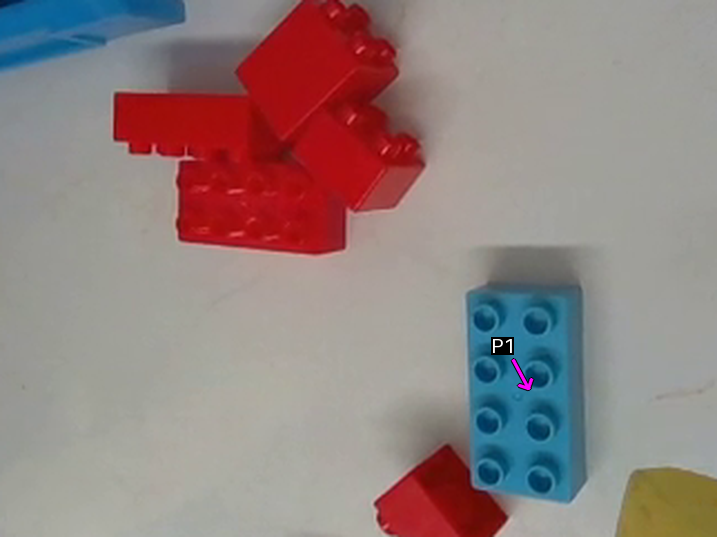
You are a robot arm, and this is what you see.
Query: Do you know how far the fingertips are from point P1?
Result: 18.8 cm
